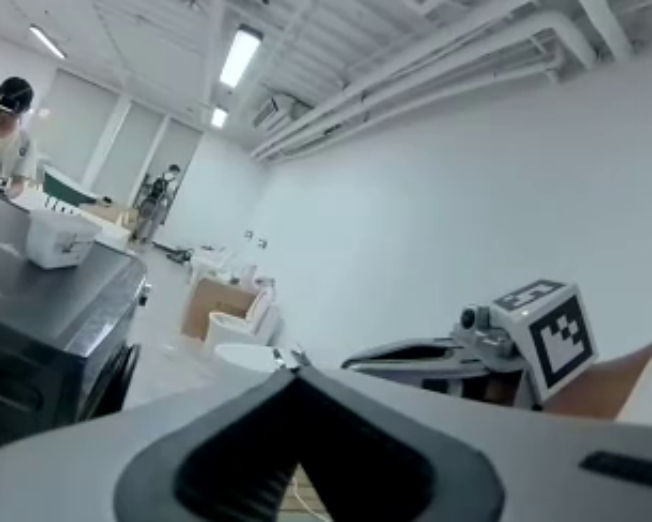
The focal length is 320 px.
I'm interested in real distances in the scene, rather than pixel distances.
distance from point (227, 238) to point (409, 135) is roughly 3.3 m
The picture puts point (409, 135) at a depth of 2.2 m.
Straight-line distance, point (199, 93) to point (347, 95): 2.9 m.
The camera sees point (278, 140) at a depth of 3.9 m.
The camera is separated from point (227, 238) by 4.6 m.
